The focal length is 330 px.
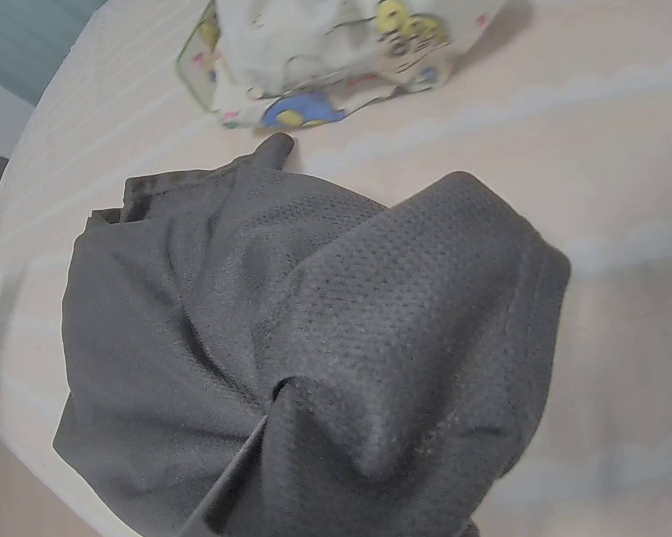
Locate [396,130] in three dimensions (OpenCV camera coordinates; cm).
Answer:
(3.2, -7.0, 16.0)

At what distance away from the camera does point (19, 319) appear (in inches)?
12.12

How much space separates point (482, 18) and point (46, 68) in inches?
98.19

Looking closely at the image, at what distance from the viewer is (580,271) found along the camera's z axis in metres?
0.110

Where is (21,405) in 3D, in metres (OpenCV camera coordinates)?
(-0.342, 0.162, 0.254)

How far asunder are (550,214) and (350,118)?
114 millimetres

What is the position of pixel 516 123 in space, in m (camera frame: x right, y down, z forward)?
(0.085, -0.065, 0.134)

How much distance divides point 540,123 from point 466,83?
0.044m

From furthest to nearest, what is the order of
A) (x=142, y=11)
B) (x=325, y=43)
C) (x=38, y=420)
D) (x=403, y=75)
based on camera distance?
1. (x=142, y=11)
2. (x=38, y=420)
3. (x=403, y=75)
4. (x=325, y=43)

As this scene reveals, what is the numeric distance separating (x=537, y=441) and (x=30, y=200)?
0.696m

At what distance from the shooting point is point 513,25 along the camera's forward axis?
14.6 cm

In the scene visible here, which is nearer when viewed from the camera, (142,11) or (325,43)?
(325,43)

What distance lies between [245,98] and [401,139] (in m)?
0.091

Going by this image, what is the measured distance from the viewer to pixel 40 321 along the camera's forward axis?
27.5cm

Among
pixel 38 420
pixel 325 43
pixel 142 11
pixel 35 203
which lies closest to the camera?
pixel 325 43

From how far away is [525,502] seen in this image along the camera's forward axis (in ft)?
0.313

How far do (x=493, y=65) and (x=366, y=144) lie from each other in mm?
81

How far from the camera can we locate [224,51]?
157 mm

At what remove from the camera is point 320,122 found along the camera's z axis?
17.9cm

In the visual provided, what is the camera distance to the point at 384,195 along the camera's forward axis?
15.3 cm

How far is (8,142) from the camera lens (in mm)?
1483

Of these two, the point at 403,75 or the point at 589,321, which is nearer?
the point at 589,321

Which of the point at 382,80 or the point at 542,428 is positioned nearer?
the point at 542,428
